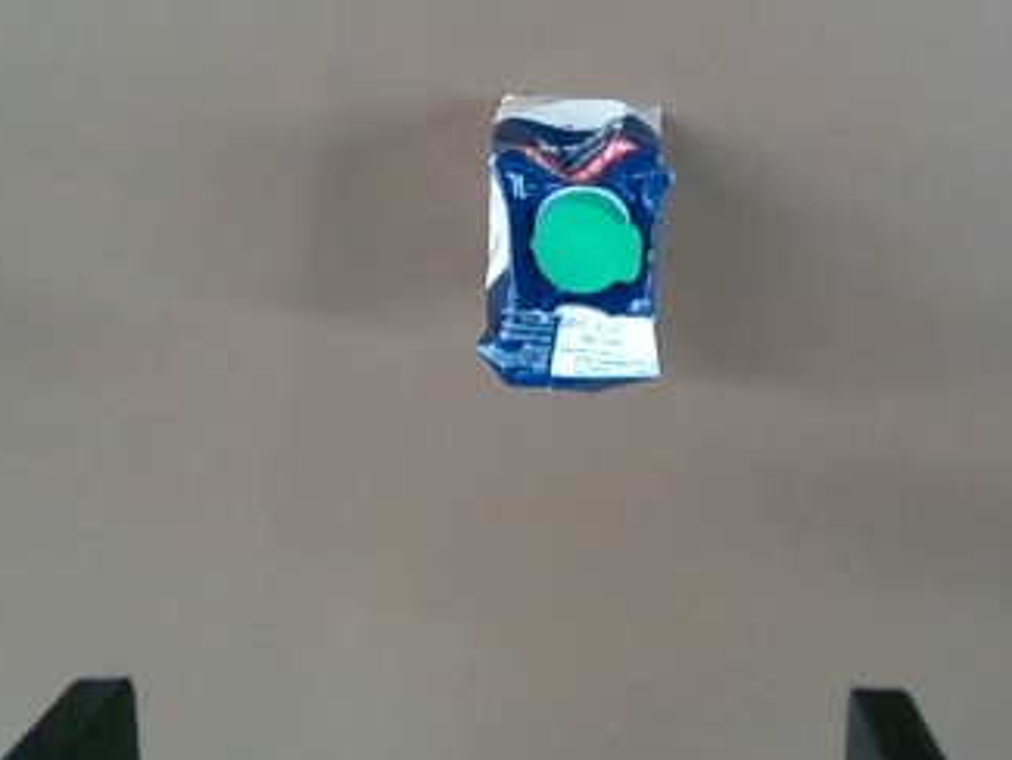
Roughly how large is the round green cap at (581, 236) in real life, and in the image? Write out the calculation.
True size ≈ 3.4 cm
Edges: (559, 191), (606, 285)
Size in pixels = √((606 − 559)² + (285 − 191)²) = 105 px
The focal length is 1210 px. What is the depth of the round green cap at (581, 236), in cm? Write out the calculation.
Depth = focal length × true size / size in pixels = 1210 × 3.4 / 105 = 39.2 cm
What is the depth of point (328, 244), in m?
0.59
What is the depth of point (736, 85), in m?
0.57
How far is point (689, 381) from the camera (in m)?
0.60
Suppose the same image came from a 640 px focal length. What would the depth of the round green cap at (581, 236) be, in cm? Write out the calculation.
Depth = focal length × true size / size in pixels = 640 × 3.4 / 105 = 20.7 cm
